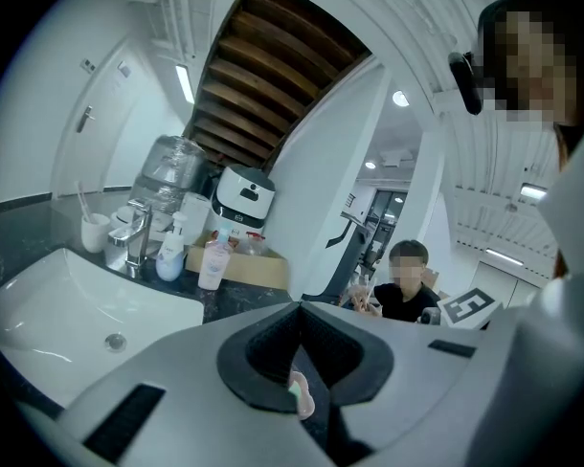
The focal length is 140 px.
1. what is distance of point (192, 279) to the camera
[a] 35.7 cm [b] 22.9 cm
a
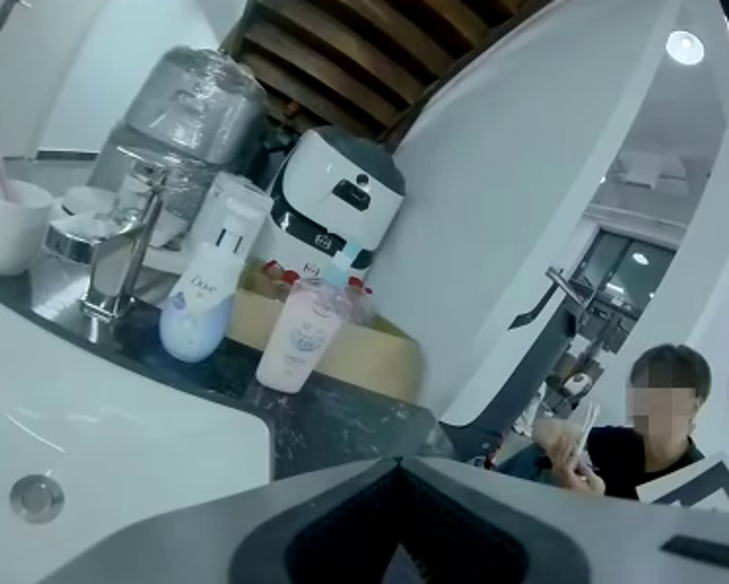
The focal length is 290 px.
2. what is distance of point (549, 242) to the camera
[a] 72.1 cm [b] 228.3 cm [c] 128.3 cm [d] 406.2 cm
a
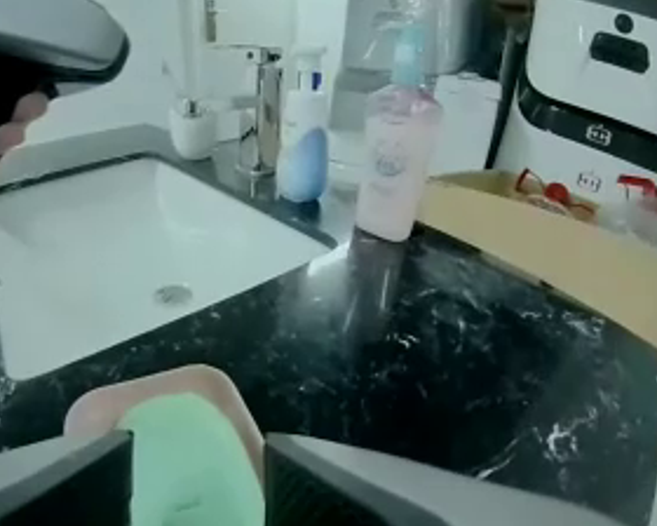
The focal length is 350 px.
3. what is distance of point (64, 179) to the camera
[a] 64.1 cm [b] 44.8 cm [c] 21.8 cm [d] 31.3 cm
b
